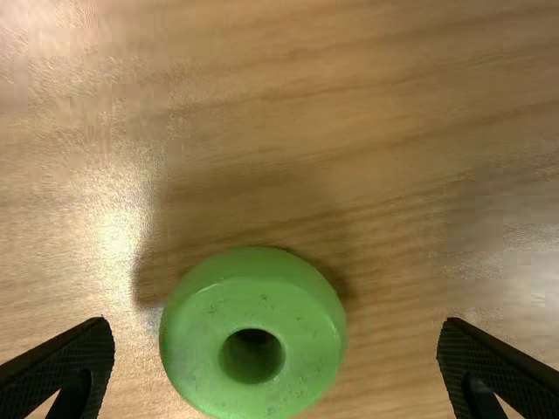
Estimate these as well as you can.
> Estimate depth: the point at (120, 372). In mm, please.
That's 114 millimeters.
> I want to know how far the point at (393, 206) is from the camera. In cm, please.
I'd estimate 10.0 centimeters.
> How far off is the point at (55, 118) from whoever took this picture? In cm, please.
Roughly 9.1 centimeters.
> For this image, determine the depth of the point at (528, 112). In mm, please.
About 94 millimeters from the camera.
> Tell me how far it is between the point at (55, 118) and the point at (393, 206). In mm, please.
That's roughly 98 millimeters.
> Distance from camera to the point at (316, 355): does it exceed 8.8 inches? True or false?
false
